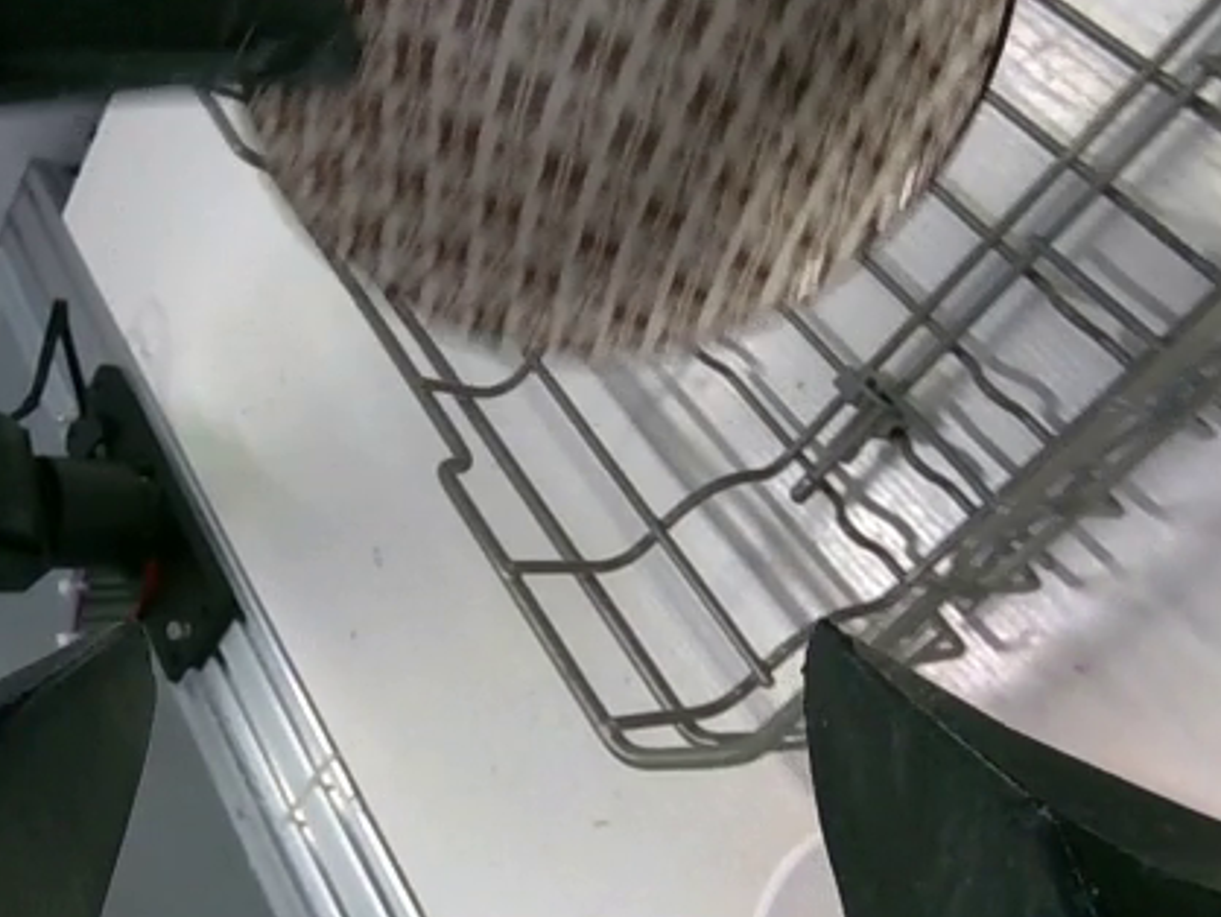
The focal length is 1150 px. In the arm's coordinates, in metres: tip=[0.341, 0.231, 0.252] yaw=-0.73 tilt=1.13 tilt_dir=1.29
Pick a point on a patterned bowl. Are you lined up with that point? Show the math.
Patterned bowl: at (638, 54)
Where the gripper would land if it went straight down: (1083, 625)
Gap right in the picture ≈ -0.010 m
Gap up in the picture ≈ 0.101 m
Picture right, in the arm's axes = (cos(yaw), sin(yaw)) = (cos(-0.73), sin(-0.73)) = (0.745, -0.667)
Picture up, in the arm's axes = (-sin(yaw), cos(yaw)) = (0.667, 0.745)
Move = gap right × picture right + gap up × picture up = -0.010 × (0.745, -0.667) + 0.101 × (0.667, 0.745) = (0.060, 0.082) m
New position = tip + move = (0.341, 0.231) + (0.060, 0.082) = (0.401, 0.313) m
Length of the move = √(0.060² + 0.082²) = 0.102 m
Lined up (within 0.02 m)? 0.102 ≥ 0.02, so no
